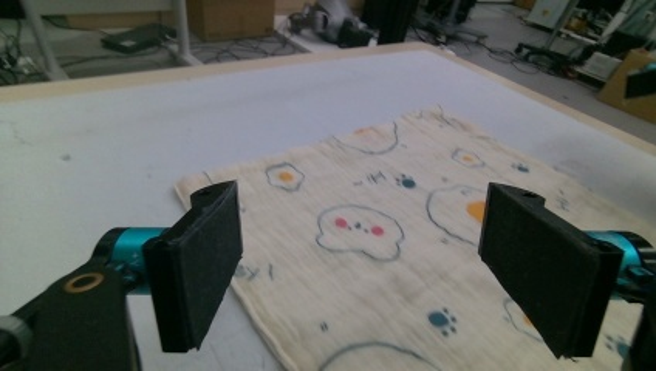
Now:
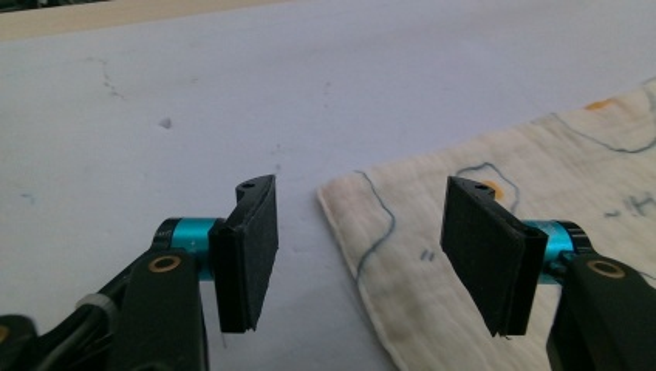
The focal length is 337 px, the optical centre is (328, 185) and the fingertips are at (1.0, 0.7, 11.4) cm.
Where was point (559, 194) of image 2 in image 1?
[329, 175]
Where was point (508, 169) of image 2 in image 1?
[300, 165]
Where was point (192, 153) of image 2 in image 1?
[86, 173]
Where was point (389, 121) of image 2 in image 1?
[226, 144]
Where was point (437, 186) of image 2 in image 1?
[252, 176]
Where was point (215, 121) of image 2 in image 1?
[104, 154]
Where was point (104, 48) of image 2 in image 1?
[13, 115]
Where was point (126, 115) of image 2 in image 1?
[32, 154]
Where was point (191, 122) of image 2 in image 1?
[85, 156]
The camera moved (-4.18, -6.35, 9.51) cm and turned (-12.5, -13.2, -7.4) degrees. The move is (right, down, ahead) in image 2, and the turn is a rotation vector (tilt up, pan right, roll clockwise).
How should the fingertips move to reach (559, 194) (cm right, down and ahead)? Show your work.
Same point in image 1: (329, 175)
Lens distortion: small
Corrected for the turn = (329, 175) rotated by (12.5, 13.2, 7.4) degrees = (416, 104)
Disparity in x = 416 - 559 = -143 px
Pixels from centre = 416 - 328 = 88 px
Depth = (focal length * move right - pixels from centre * move ahead) / disparity = (337 * (-4.18) - 88 * 9.51) / (-143) = (-1408.66 - 836.88) / (-143) = -2245.54 / (-143) = 15.7 cm
Right of the camera = (x - centre x) * depth / focal length = (559 - 328) * 15.7 / 337 = 10.8 cm
Down from the camera = (y - centre y) * depth / focal length = (194 - 185) * 15.7 / 337 = 0.4 cm
Offset = (right, down, depth) - fingertips = (10.8, 0.4, 15.7) - (1.0, 0.7, 11.4) = (9.8, -0.3, 4.3) cm
Is that point where the fingertips would close? no
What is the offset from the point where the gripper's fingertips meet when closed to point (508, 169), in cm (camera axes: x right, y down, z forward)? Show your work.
Same point in image 1: (300, 165)
Lens distortion: small
Corrected for the turn = (300, 165) rotated by (12.5, 13.2, 7.4) degrees = (387, 90)
Disparity in x = 387 - 508 = -121 px
Pixels from centre = 387 - 328 = 59 px
Depth = (focal length * move right - pixels from centre * move ahead) / disparity = (337 * (-4.18) - 59 * 9.51) / (-121) = (-1408.66 - 561.09) / (-121) = -1969.75 / (-121) = 16.3 cm
Right of the camera = (x - centre x) * depth / focal length = (508 - 328) * 16.3 / 337 = 8.7 cm
Down from the camera = (y - centre y) * depth / focal length = (169 - 185) * 16.3 / 337 = -0.8 cm
Offset = (right, down, depth) - fingertips = (8.7, -0.8, 16.3) - (1.0, 0.7, 11.4) = (7.7, -1.5, 4.9) cm
Is that point where the fingertips would close? no
